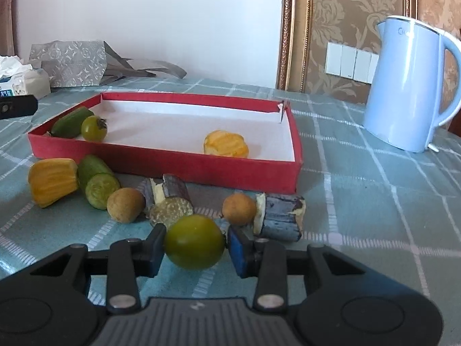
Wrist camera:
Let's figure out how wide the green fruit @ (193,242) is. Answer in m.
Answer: 0.030 m
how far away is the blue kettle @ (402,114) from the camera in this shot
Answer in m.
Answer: 0.318 m
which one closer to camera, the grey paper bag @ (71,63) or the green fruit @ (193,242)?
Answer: the green fruit
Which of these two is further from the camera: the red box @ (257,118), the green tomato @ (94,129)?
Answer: the red box
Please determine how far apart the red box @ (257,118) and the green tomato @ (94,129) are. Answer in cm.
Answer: 23.7 cm
